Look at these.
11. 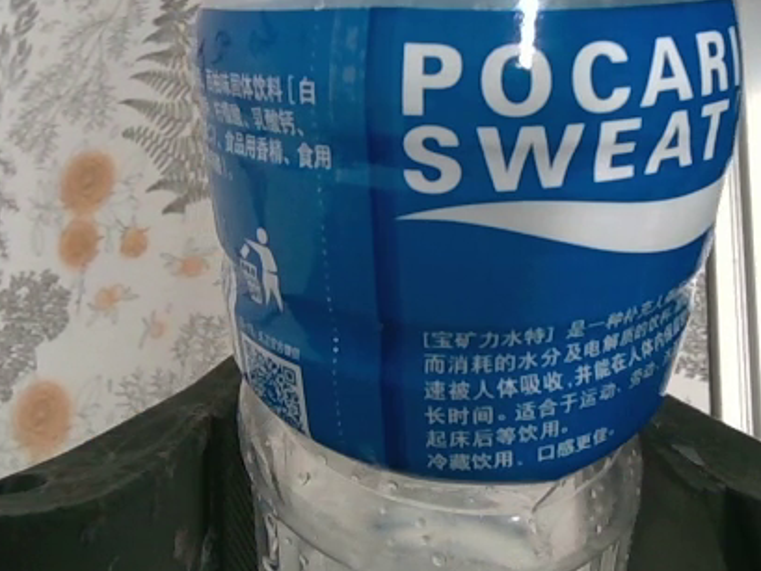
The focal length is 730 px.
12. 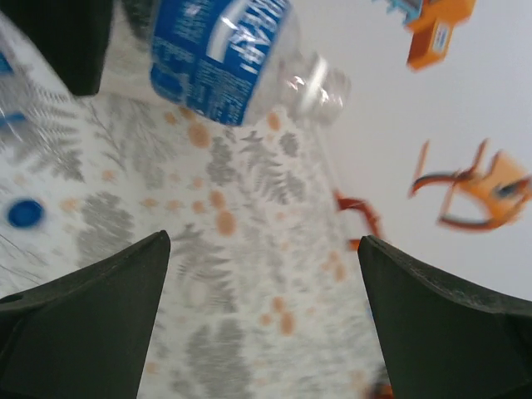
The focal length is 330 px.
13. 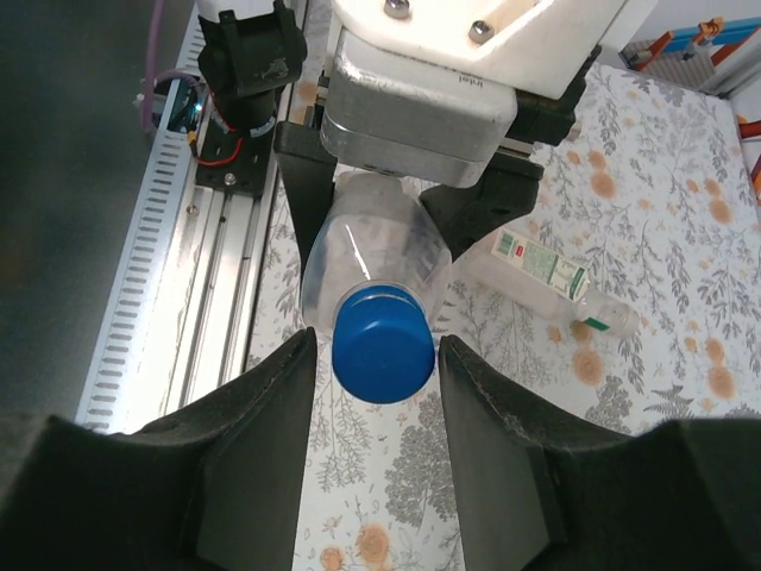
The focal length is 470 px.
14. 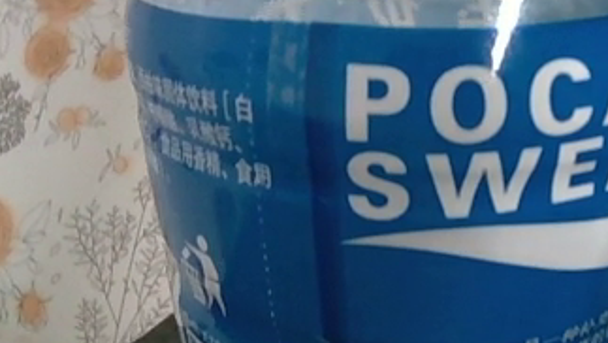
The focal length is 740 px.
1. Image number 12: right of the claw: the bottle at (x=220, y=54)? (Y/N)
N
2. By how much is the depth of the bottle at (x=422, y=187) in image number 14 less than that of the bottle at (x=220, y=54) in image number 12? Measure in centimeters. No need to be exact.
7
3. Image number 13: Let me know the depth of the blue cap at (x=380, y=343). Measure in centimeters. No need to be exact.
13
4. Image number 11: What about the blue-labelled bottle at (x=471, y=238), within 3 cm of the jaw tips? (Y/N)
N
